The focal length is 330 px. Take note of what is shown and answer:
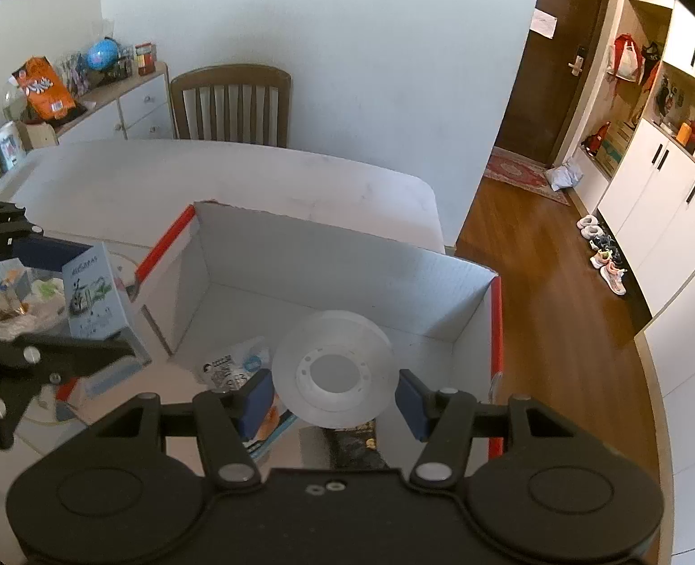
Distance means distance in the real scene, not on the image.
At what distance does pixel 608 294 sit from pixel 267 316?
6.327ft

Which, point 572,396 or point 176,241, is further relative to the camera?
point 572,396

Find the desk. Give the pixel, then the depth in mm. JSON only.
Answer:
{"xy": [119, 179], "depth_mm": 471}

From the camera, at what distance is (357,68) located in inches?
31.81

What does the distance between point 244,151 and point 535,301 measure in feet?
4.532

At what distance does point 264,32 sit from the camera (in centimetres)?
75.7

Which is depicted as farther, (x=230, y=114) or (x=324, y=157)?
(x=230, y=114)

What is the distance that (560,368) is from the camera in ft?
3.811

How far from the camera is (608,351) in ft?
4.040

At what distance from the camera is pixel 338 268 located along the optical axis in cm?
29.3

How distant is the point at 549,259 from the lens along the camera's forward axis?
1.572 metres

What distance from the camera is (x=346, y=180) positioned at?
0.496 metres

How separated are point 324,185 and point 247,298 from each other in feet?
0.737

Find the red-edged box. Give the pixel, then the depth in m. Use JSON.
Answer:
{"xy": [495, 323], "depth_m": 0.235}

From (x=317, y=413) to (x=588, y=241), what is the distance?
229.5 cm

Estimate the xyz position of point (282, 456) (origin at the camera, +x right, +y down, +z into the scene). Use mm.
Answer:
(-49, 135, 232)

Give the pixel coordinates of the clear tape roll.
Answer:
(333, 369)

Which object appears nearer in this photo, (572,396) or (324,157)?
(324,157)

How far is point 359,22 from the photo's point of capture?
0.699m

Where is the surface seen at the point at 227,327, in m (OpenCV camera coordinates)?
(-0.117, 0.044, 0.314)
